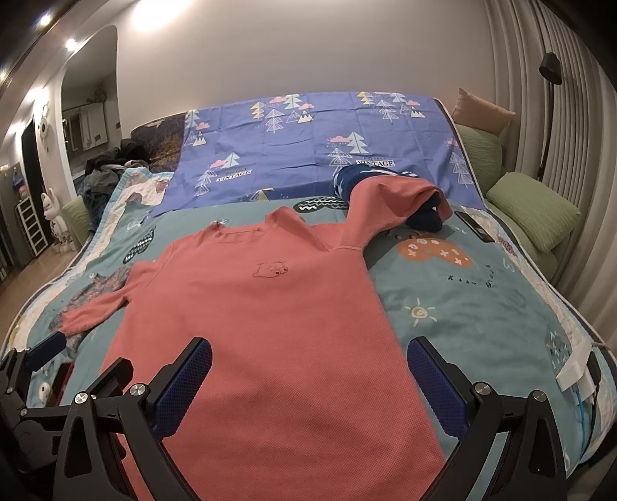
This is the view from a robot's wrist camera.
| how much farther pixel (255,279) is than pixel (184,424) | 158mm. |
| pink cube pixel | No pink cube visible. |
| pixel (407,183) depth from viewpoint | 423mm. |
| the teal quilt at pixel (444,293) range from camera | 288mm. |
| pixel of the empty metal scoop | Not in frame. |
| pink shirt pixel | (270,328) |
